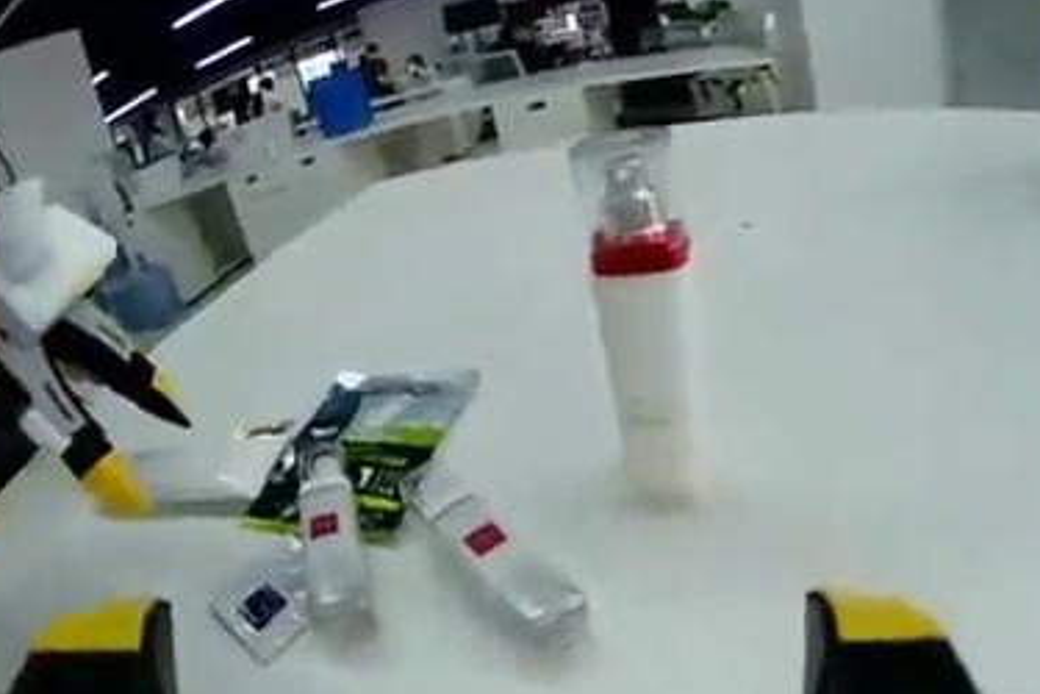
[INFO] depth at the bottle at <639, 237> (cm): 20
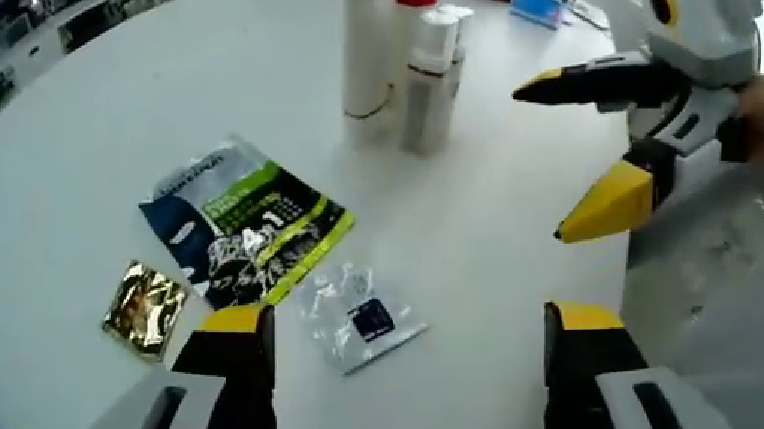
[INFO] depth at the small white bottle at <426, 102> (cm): 24
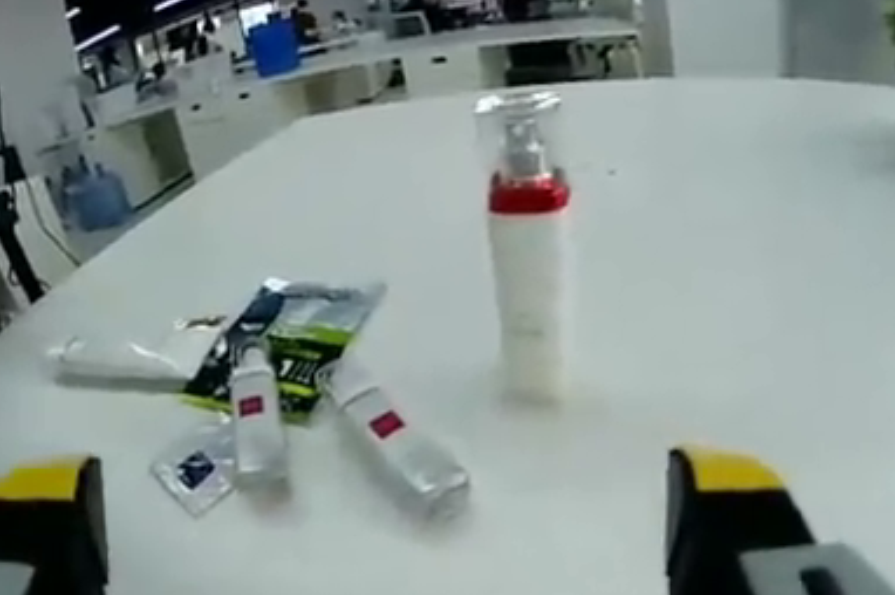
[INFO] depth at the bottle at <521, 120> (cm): 20
